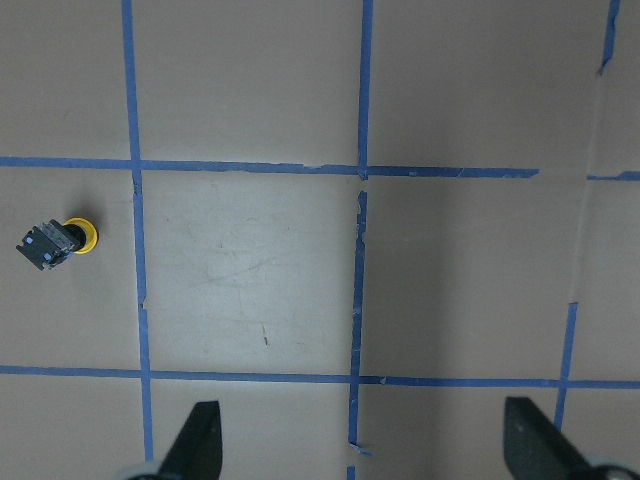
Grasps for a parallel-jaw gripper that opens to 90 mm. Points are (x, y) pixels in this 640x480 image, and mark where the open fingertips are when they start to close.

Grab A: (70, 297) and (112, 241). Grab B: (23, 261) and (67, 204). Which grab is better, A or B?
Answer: B

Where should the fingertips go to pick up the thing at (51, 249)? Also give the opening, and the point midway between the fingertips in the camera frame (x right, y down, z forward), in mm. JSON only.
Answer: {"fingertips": [[33, 222], [81, 261]], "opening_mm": 59, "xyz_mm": [-263, 0, 459]}

